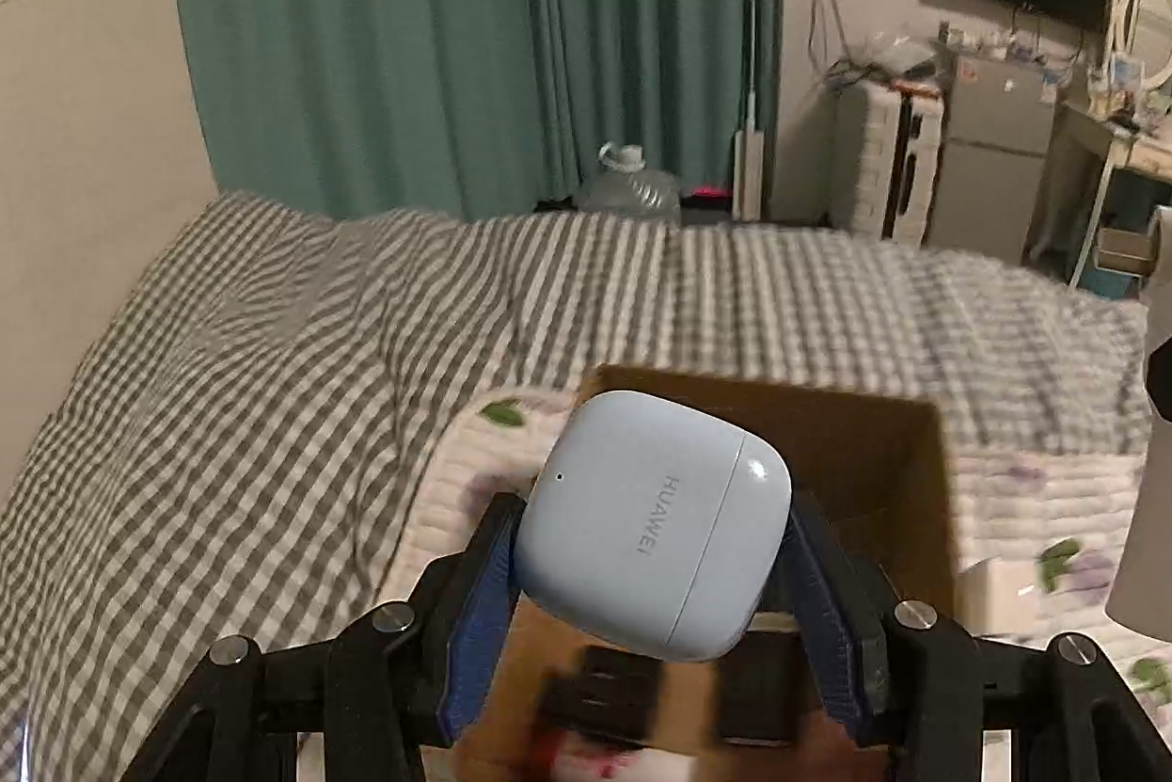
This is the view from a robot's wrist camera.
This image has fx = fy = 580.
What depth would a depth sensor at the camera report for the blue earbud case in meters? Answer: Around 0.098 m.
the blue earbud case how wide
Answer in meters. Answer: Around 0.046 m.
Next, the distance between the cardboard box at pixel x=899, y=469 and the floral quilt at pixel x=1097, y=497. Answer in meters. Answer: Around 0.207 m.
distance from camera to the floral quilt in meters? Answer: Around 0.336 m.
